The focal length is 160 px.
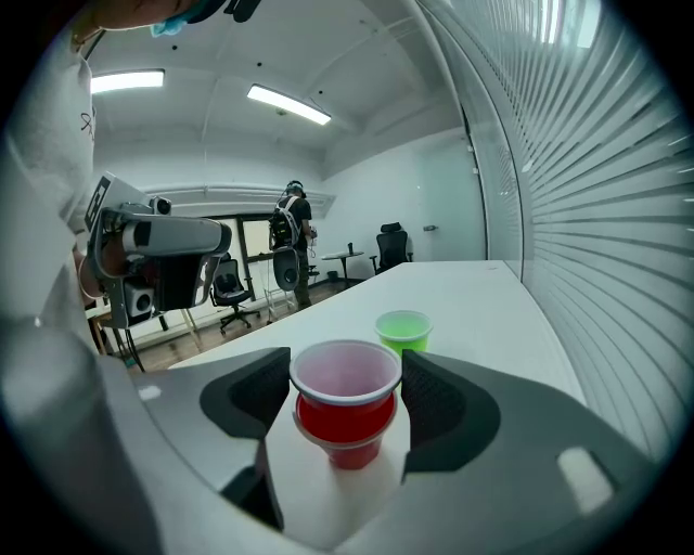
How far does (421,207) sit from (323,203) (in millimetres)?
2455

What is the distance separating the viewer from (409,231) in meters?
2.756

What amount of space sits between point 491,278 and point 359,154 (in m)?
3.592

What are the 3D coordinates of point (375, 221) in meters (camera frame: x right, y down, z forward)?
(0.576, -0.998, 3.176)

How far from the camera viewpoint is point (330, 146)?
11.527 feet

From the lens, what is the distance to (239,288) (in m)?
2.507

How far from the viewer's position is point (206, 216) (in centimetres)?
239.0

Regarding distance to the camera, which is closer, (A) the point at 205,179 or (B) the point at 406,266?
(B) the point at 406,266

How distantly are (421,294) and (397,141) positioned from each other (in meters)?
3.220

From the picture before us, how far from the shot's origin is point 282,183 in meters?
3.148

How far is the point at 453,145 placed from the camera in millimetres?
1901

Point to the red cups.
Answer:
[345,416]

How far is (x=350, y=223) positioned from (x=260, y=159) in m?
2.355

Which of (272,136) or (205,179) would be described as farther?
(272,136)

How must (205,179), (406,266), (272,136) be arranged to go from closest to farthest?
1. (406,266)
2. (205,179)
3. (272,136)

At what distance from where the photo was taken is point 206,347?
5.375ft

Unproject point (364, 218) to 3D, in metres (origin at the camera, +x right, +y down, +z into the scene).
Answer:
(0.376, -1.112, 3.329)

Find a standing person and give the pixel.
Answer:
[301, 215]

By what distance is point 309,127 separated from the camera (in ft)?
8.982
